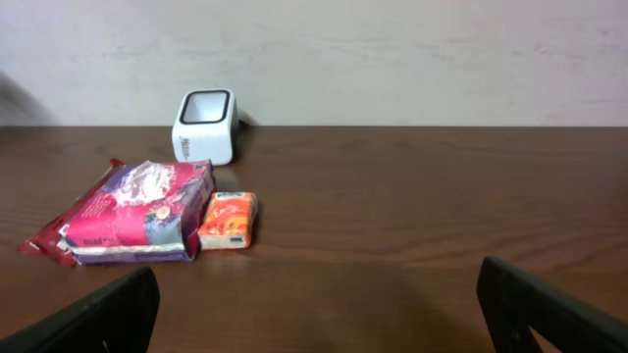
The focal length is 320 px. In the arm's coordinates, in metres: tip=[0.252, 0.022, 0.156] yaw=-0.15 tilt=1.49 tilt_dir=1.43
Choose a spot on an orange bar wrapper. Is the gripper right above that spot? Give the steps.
Orange bar wrapper: at (232, 210)
Spot straight below the gripper: below the picture
Error right in the picture ≈ -0.092 m
Error up in the picture ≈ 0.216 m
Picture right, in the arm's axes = (cos(yaw), sin(yaw)) = (cos(-0.15), sin(-0.15)) = (0.989, -0.149)
Picture up, in the arm's axes = (-sin(yaw), cos(yaw)) = (0.149, 0.989)
Move = error right × picture right + error up × picture up = -0.092 × (0.989, -0.149) + 0.216 × (0.149, 0.989) = (-0.059, 0.227) m
Target = tip + move = (0.252, 0.022) + (-0.059, 0.227) = (0.193, 0.249) m
Distance to move = √((-0.059)² + 0.227²) = 0.235 m
Lined up (within 0.02 m)? 0.235 ≥ 0.02, so no
